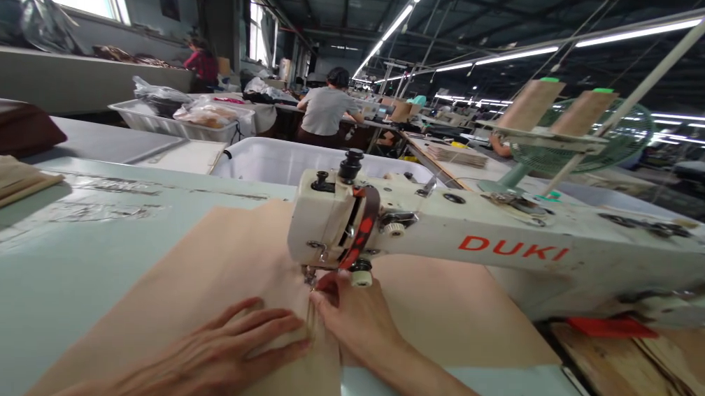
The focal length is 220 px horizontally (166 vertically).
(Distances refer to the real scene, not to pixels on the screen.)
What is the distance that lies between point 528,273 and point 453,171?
1143mm

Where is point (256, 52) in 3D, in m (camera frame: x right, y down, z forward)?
(-2.887, -5.825, 5.847)

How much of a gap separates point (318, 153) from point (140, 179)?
812mm

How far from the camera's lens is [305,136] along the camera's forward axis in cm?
175.5

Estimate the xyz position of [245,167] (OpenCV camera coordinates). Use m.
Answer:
(-0.511, -0.195, 0.987)

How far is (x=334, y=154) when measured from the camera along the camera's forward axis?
3.808 ft

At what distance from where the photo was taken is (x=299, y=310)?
0.910 ft

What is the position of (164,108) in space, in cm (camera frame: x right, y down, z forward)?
(-112.9, -71.4, 117.0)

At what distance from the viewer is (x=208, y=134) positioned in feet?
3.948

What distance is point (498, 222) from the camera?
0.200 metres

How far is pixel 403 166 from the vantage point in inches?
45.92

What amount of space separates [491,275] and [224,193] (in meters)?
0.521

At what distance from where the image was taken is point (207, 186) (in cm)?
46.7

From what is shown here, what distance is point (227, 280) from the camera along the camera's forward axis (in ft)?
0.946

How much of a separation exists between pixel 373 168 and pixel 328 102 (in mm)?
801

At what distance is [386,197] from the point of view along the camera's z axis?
186mm
